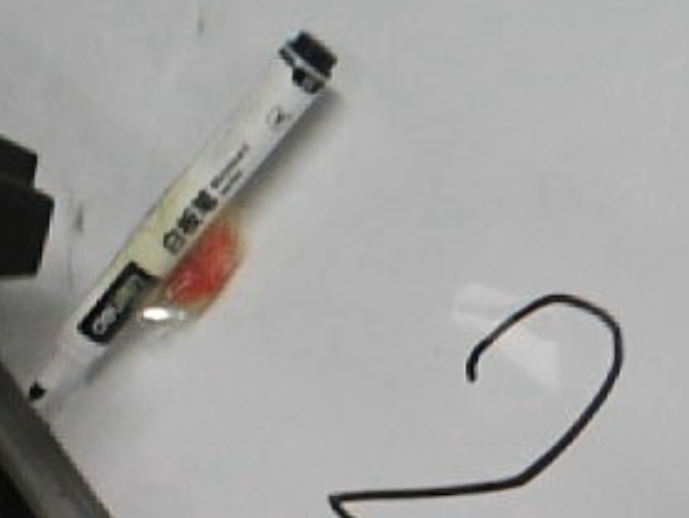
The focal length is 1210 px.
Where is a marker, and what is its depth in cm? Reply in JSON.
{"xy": [296, 78], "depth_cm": 31.8}
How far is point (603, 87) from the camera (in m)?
0.288
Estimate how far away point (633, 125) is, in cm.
28.2
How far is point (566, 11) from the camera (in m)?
0.298
